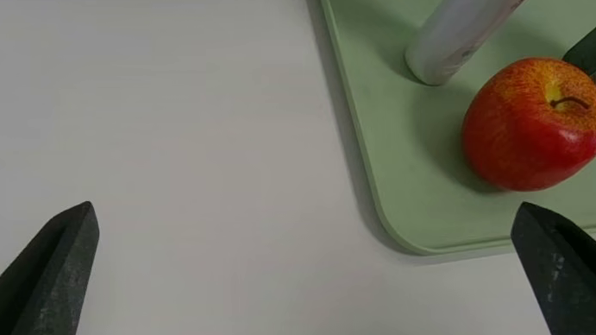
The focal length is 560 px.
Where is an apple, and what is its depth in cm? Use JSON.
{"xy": [535, 126], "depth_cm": 31.7}
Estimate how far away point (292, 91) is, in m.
0.37
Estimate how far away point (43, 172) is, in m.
0.31
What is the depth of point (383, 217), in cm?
33.7
